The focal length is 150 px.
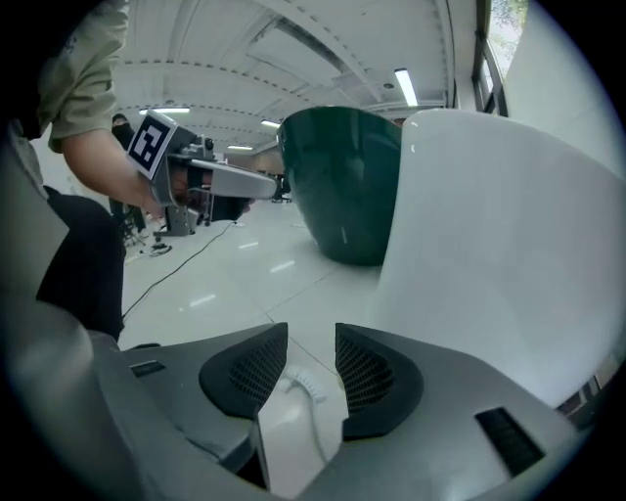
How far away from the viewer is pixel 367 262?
3.040ft

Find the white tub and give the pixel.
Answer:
[489, 244]

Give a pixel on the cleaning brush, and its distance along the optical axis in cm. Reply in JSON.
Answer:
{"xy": [307, 385], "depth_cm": 28.9}

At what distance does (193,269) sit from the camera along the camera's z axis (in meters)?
0.831

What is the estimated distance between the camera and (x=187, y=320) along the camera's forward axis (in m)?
0.454

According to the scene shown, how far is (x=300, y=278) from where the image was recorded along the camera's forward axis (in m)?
0.810

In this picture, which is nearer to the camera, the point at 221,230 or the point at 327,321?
the point at 327,321

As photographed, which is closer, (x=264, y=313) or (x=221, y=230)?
(x=264, y=313)

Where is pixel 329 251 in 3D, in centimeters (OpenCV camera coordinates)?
(12.2, 3.0, 100.0)

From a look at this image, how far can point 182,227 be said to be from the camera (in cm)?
151.9

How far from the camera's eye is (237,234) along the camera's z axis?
1646 millimetres

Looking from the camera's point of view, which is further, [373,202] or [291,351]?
[373,202]

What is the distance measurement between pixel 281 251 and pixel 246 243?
16.84 inches

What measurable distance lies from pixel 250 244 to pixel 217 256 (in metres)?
0.349

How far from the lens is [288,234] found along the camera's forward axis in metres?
1.650

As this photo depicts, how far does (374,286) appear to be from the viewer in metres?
0.740

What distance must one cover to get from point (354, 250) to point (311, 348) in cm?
60.9

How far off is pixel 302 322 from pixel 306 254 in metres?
0.654

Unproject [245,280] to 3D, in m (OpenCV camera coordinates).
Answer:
(-0.356, 0.180, 0.767)
